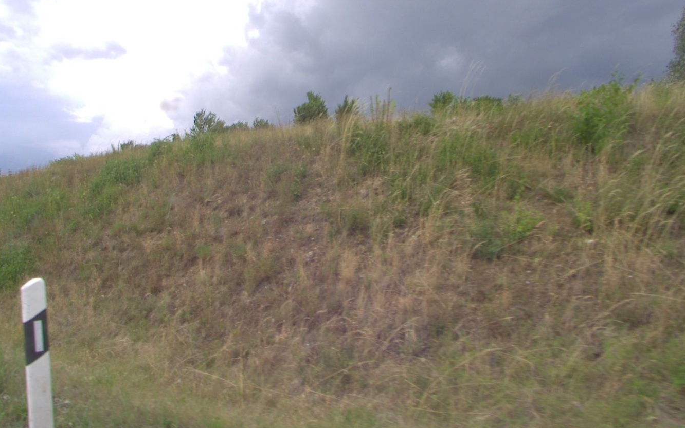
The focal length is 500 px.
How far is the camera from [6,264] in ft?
31.7

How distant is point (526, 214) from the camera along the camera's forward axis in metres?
6.36

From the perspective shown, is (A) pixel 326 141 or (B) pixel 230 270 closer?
(B) pixel 230 270

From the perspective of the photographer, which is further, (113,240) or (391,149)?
(113,240)

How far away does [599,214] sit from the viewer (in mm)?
6041

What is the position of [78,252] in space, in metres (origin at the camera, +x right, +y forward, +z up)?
(-5.23, 9.57, -0.73)

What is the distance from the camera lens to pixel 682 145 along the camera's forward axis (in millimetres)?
6645

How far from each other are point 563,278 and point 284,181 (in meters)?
4.63

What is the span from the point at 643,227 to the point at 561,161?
177cm

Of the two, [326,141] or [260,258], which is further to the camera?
[326,141]

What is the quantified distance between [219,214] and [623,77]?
6.82 m

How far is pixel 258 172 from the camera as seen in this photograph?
9.75 m

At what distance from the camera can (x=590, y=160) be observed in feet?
23.2

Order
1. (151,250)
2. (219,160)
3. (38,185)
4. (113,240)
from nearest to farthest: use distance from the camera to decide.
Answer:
(151,250) → (113,240) → (219,160) → (38,185)

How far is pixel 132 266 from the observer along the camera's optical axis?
8.43 m

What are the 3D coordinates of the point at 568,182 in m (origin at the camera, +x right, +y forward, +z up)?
(2.93, 6.92, 0.39)

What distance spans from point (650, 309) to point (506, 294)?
1.20 m

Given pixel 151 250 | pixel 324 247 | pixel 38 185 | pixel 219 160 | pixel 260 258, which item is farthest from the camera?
pixel 38 185

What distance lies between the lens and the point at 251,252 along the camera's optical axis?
7555 mm

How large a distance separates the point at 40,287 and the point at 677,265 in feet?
30.5

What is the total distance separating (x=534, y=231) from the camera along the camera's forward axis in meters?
6.27

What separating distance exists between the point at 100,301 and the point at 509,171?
6.32 m

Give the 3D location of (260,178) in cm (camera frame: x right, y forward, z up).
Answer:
(-156, 953, 65)
